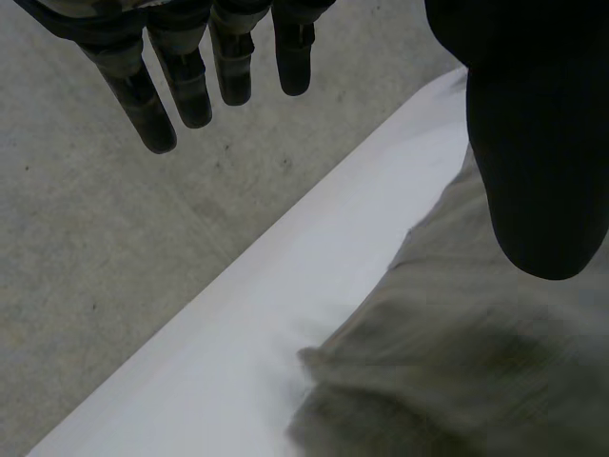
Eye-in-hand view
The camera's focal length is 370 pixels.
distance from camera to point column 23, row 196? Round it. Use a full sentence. In this image, the depth of point column 23, row 196 is roughly 55 cm.
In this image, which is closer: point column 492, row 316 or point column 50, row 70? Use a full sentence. Point column 492, row 316 and point column 50, row 70 differ in depth, and the closer of them is point column 492, row 316.
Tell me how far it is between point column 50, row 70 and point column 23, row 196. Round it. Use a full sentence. The segment joining point column 50, row 70 and point column 23, row 196 has a length of 20 cm.
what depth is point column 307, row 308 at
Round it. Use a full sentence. The distance between the lens and point column 307, row 308 is 35 cm.
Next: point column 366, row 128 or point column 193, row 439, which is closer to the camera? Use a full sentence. Between point column 366, row 128 and point column 193, row 439, the one closer to the camera is point column 193, row 439.
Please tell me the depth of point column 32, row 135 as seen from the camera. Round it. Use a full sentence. From the viewpoint of this photo, point column 32, row 135 is 55 cm away.
